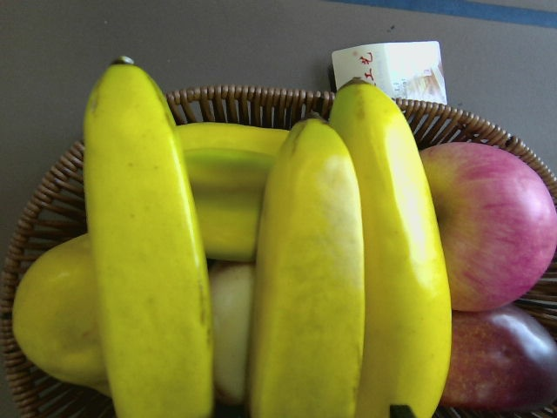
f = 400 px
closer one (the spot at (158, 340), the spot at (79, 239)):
The spot at (158, 340)
